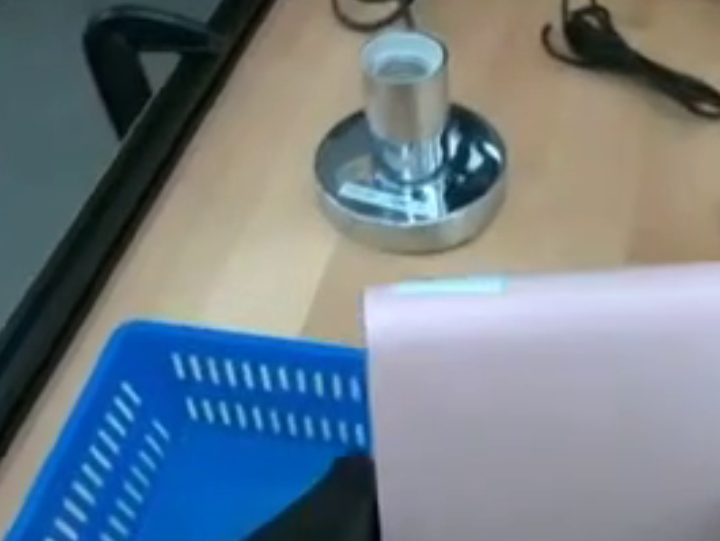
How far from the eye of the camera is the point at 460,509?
89mm

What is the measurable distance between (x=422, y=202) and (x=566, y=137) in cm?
10.5

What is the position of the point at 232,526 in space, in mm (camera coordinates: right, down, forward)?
(-48, 98, 339)

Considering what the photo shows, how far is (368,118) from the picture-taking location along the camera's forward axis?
437mm

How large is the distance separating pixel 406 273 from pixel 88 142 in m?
1.672

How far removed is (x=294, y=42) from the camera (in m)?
0.558

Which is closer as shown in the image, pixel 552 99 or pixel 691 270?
pixel 691 270

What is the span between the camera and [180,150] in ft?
1.632

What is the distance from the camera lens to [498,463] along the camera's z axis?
0.089 m

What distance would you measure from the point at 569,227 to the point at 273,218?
0.148m

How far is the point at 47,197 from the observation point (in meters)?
1.870

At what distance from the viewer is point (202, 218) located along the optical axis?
0.461 m

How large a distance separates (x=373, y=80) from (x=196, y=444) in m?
0.180

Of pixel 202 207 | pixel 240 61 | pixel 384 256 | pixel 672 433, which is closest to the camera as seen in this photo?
pixel 672 433

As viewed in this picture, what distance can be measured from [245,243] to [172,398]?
0.107 m

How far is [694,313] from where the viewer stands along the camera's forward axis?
88mm

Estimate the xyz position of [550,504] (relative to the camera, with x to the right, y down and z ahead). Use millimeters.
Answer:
(20, 24, 88)

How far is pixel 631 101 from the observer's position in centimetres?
49.7

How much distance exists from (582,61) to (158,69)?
0.246 m

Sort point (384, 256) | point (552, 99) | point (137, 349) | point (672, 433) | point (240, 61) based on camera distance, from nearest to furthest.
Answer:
point (672, 433) < point (137, 349) < point (384, 256) < point (552, 99) < point (240, 61)

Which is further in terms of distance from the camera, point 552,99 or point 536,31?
point 536,31

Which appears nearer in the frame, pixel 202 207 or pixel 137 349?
pixel 137 349

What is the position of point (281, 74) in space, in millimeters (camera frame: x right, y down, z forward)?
(-43, -113, 537)
